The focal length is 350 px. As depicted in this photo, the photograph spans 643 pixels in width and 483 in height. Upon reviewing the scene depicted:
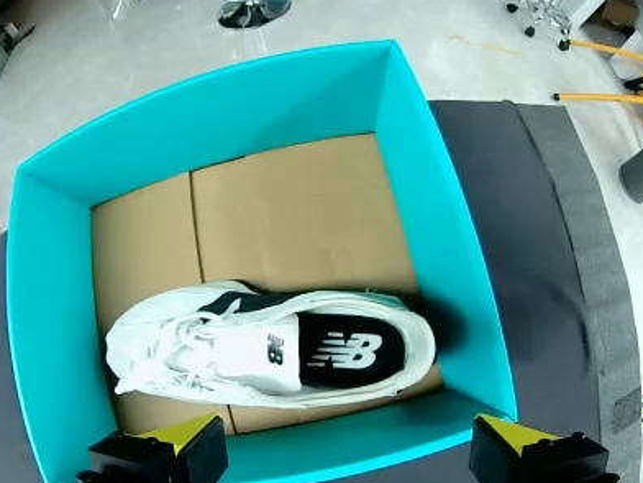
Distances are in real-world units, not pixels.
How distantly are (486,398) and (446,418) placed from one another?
32 millimetres

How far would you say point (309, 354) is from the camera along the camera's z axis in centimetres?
26.7

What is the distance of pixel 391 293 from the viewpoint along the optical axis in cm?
32.5

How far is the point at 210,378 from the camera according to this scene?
222mm

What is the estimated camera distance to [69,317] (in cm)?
28.2

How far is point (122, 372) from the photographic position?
259 mm

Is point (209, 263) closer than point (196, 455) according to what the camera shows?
No

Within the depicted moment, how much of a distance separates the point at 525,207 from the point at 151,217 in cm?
42.6

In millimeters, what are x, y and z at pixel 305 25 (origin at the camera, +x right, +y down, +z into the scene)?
(-99, -1081, 1477)

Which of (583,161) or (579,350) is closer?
(579,350)

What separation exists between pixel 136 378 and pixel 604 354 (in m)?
0.499

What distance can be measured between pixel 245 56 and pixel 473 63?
105.6 cm

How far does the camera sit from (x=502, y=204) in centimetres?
35.3

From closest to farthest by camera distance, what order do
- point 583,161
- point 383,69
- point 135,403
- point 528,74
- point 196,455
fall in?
point 196,455 < point 383,69 < point 135,403 < point 583,161 < point 528,74

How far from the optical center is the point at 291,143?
0.367 meters

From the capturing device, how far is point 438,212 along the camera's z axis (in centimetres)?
24.1

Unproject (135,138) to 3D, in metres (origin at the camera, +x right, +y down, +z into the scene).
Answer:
(-0.174, -0.101, 0.280)

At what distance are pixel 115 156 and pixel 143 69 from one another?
63.11 inches

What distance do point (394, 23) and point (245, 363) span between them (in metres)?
1.769

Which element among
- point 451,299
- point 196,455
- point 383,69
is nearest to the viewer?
point 196,455

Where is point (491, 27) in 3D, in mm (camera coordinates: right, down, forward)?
(879, -1229, 1471)

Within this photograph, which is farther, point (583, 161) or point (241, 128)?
point (583, 161)

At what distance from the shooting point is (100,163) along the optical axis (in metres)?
0.292
